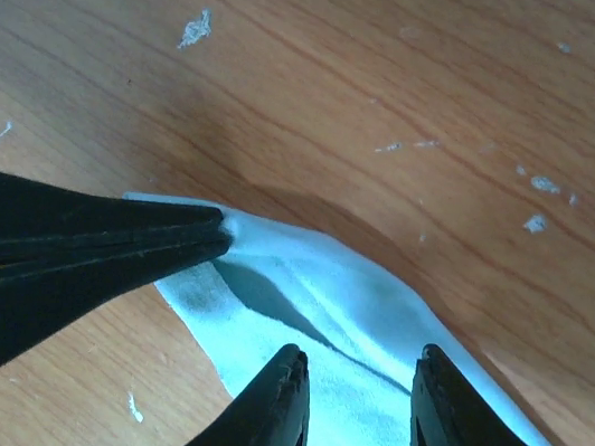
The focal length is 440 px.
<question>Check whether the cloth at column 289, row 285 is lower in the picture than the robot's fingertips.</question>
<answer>Nope</answer>
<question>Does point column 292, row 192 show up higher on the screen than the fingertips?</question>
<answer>Yep</answer>
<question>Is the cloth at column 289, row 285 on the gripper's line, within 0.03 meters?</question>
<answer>Yep</answer>
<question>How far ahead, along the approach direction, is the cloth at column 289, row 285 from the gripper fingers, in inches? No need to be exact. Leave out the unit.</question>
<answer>1</answer>
